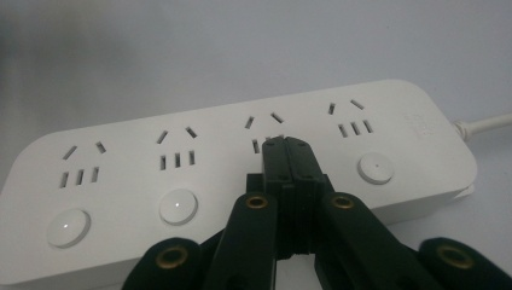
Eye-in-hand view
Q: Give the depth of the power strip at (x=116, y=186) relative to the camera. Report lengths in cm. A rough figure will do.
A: Depth: 11 centimetres.
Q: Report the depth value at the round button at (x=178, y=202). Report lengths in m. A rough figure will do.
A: Somewhere near 0.11 metres.
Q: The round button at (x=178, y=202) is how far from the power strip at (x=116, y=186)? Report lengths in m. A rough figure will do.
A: Looks like 0.03 metres.
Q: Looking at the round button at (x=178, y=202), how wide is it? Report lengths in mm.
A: It measures about 14 millimetres.
